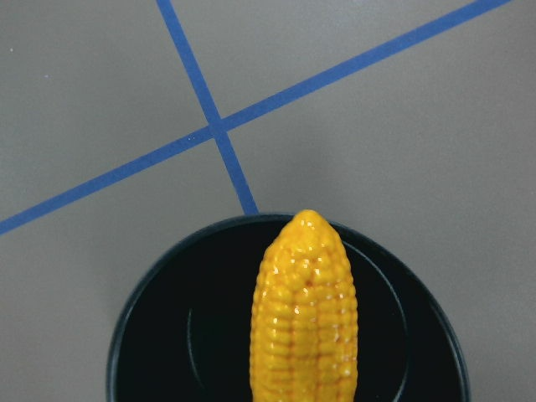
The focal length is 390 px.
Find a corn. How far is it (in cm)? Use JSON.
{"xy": [306, 317], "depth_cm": 13.9}
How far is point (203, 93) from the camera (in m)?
0.28
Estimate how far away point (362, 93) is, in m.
0.26
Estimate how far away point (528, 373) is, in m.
0.24
